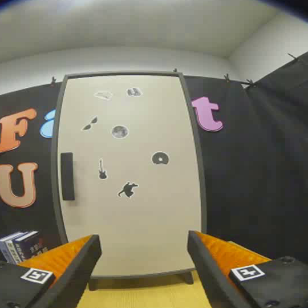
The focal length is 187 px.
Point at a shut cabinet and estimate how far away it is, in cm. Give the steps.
Location: (131, 174)
Edge pixels: (51, 178), (203, 172)
Size in the image = √((203 − 51)² + (178 − 172)²) = 152 px
Actual size ≈ 39.1 cm
Distance = focal length × actual size / size in the image = 187 × 39.1 / 152 = 48.1 cm
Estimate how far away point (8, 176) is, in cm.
90.0
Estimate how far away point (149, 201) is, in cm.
45.7
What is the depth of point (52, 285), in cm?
6.7
